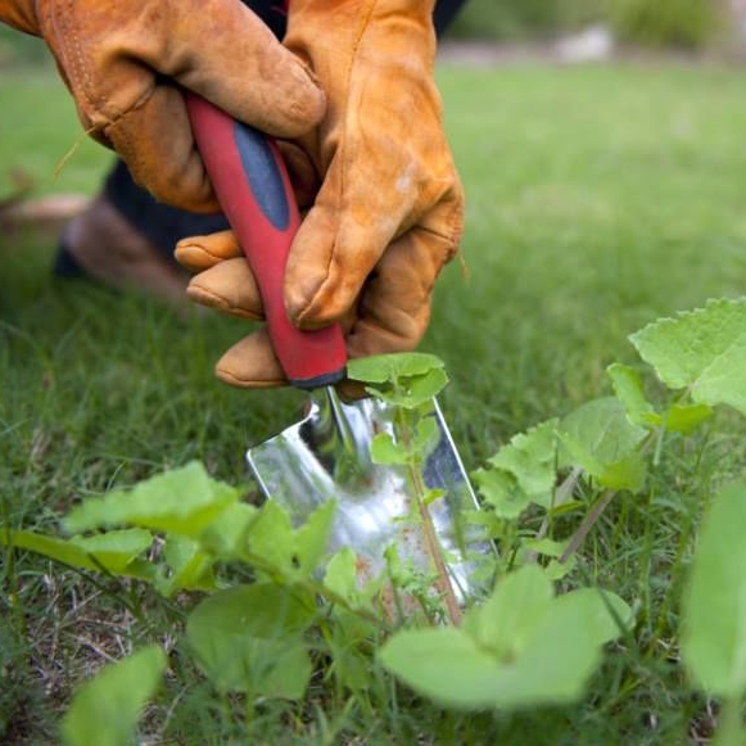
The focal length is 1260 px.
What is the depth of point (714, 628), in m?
0.381
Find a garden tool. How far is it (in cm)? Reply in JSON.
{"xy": [317, 370], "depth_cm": 49.8}
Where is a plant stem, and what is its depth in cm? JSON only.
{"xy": [429, 523], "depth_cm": 46.7}
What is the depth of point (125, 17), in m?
0.468
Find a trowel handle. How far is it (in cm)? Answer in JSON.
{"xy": [263, 233], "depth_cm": 48.6}
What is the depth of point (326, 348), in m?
0.497
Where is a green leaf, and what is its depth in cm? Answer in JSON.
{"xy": [507, 647], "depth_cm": 38.3}
